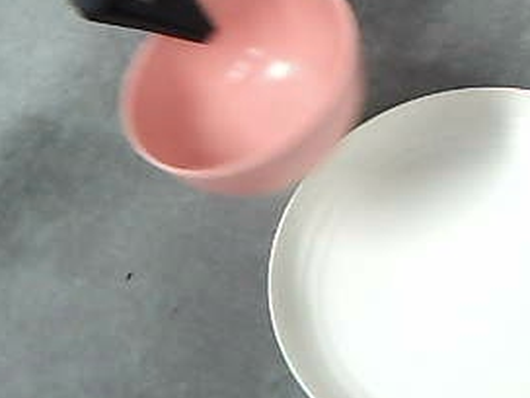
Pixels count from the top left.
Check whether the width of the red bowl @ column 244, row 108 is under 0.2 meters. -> Yes.
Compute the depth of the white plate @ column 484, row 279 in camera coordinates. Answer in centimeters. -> 43.7 centimeters.
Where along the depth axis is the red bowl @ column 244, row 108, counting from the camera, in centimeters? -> 49.7 centimeters.
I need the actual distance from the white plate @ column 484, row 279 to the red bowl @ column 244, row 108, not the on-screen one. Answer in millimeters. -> 159 millimeters.
